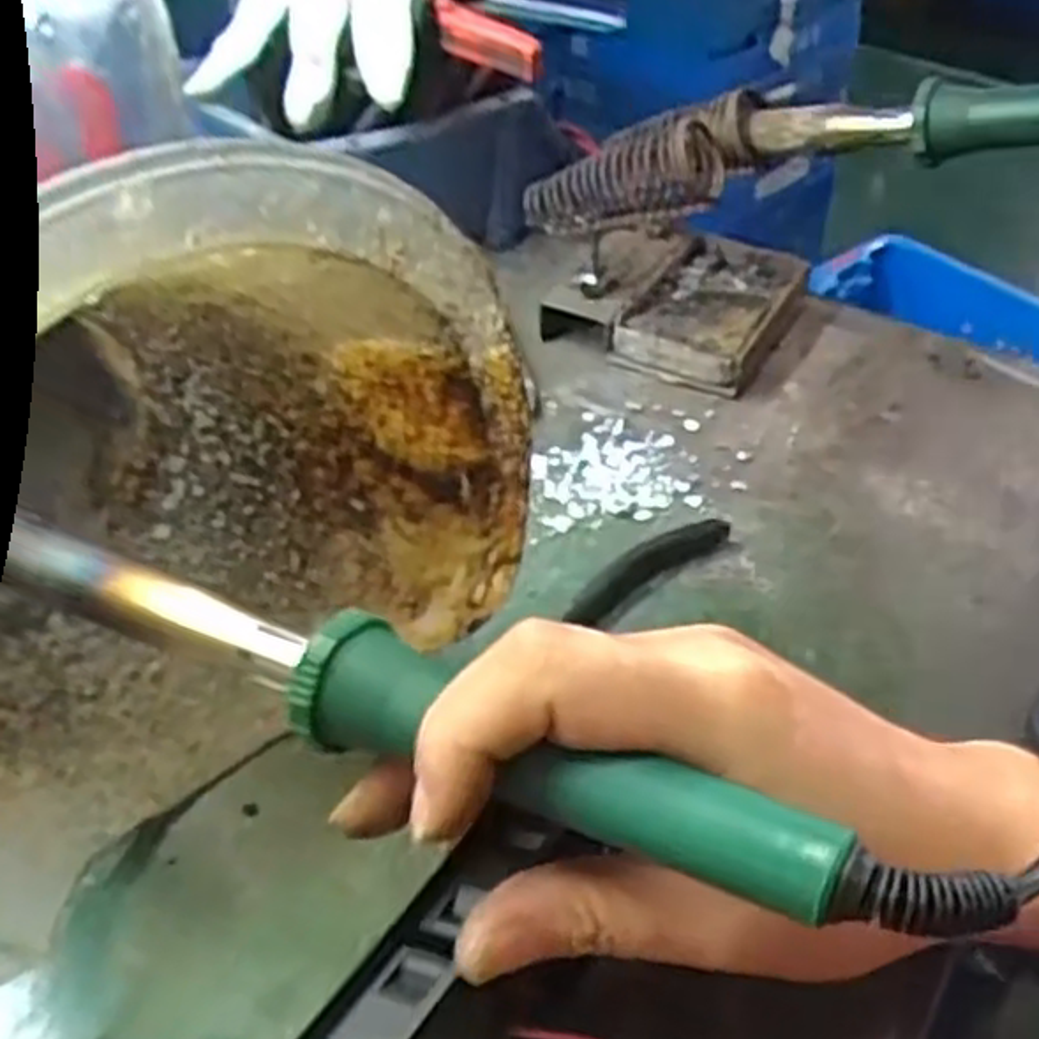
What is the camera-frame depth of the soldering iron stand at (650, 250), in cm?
53.8
